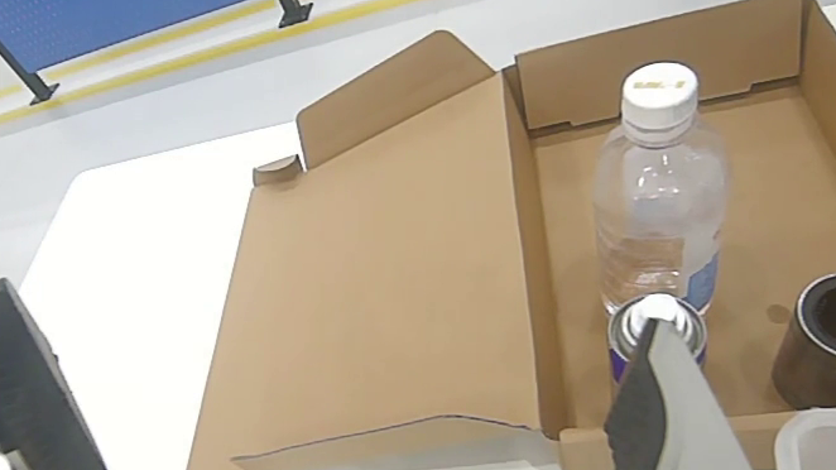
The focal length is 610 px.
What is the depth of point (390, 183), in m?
0.50
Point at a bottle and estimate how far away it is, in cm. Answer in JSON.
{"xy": [662, 166], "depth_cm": 27.7}
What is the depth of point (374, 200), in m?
0.50
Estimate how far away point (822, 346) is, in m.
0.28
